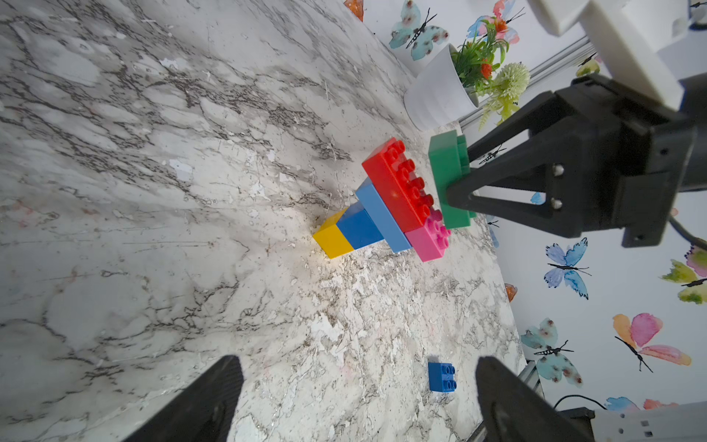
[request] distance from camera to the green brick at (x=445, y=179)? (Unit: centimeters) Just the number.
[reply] 16.7
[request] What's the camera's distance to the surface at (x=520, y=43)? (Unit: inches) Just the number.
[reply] 25.6
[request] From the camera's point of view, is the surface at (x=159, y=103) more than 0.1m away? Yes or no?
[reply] Yes.
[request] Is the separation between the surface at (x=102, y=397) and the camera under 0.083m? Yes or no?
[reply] No.
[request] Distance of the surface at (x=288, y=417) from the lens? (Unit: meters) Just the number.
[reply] 0.196
